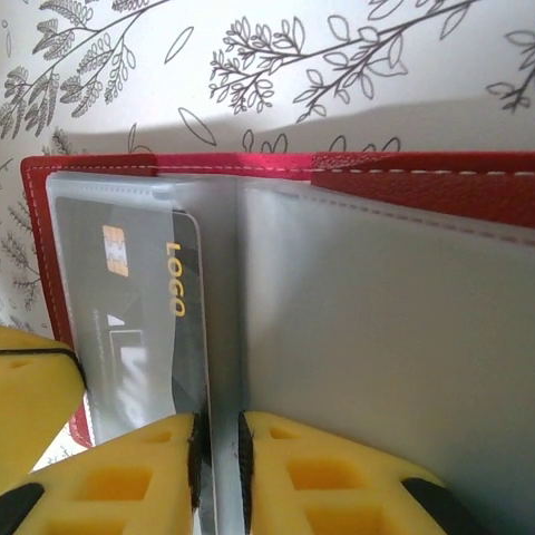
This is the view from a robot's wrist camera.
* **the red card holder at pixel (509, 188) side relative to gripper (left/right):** Right.
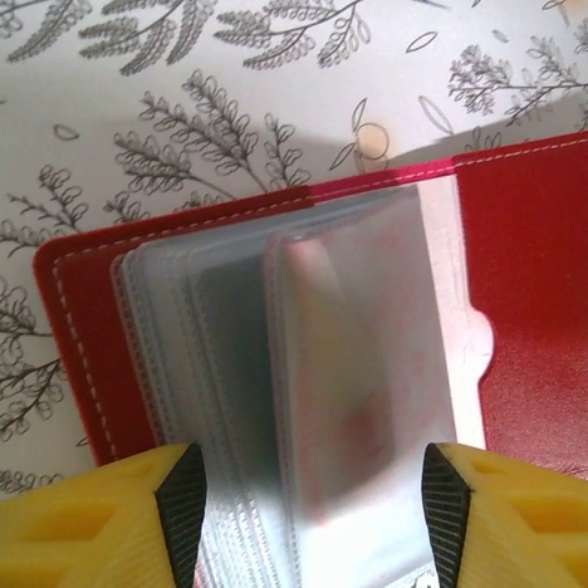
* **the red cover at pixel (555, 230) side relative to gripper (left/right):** Right.
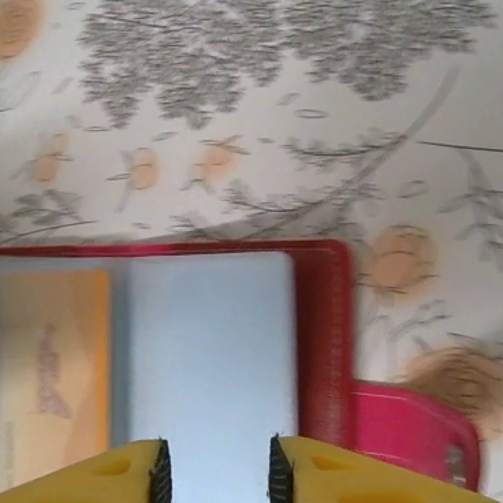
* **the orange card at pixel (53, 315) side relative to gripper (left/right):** Left.
